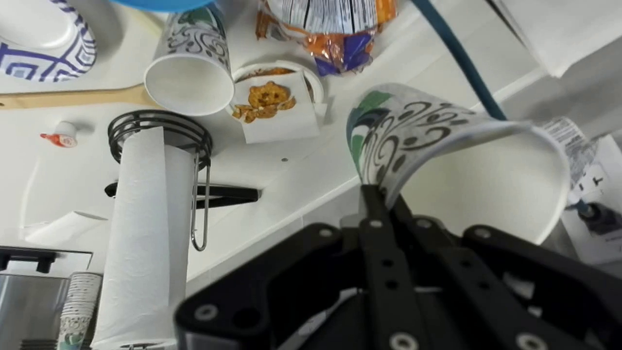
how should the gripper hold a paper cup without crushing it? Light grip, close slowly, stop at contact
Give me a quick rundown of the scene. A black gripper is holding a patterned paper cup over a cluttered white counter. On the counter there's another paper cup, a paper towel roll in a dark wire holder, some brown snack pieces on a white napkin and an opened snack bag. Part of a blue-patterned plate shows at the left, and there's a wall outlet with something plugged in at the right.
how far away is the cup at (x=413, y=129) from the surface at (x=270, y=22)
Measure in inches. ~12.2 inches
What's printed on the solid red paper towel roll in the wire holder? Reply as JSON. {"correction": "the paper towel roll is white, not red", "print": "none visible"}
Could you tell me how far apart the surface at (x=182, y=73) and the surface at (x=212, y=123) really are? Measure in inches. ~8.8 inches
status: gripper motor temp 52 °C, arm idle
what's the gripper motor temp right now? The gripper motor is at 52 °C.
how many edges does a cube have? 12 edges
